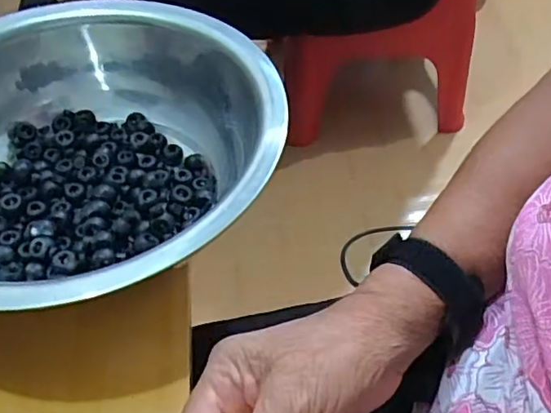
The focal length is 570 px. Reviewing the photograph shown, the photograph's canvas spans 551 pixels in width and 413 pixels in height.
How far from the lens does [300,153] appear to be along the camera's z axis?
1148 mm

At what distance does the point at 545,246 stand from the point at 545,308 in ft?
0.083

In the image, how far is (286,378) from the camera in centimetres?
26.4

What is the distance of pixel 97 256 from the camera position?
41.9cm

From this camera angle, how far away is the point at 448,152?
3.899ft

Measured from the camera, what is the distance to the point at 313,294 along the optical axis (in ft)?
3.334

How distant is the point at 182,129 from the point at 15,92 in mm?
138

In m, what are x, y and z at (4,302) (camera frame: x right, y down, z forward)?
(-0.142, 0.050, 0.320)

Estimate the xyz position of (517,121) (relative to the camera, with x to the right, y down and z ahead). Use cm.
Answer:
(15.1, -5.3, 33.7)

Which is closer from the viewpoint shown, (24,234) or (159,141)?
(24,234)

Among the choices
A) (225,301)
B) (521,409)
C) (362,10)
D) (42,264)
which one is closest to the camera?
(521,409)

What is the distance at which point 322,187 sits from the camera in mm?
1125

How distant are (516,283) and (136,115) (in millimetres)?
375

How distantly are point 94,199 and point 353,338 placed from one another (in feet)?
0.837

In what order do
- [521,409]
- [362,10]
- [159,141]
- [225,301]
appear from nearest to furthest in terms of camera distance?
[521,409] → [159,141] → [225,301] → [362,10]

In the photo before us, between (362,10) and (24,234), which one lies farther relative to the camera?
(362,10)

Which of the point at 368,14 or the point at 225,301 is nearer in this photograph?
the point at 225,301

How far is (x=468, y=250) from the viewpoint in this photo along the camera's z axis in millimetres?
298

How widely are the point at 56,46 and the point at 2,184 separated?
125 millimetres

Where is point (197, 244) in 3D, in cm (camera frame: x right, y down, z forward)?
(-4.4, 2.1, 33.8)

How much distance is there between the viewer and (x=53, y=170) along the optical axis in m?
0.485

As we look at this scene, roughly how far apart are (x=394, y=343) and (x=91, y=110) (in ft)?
1.169

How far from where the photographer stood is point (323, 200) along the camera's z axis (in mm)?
1108
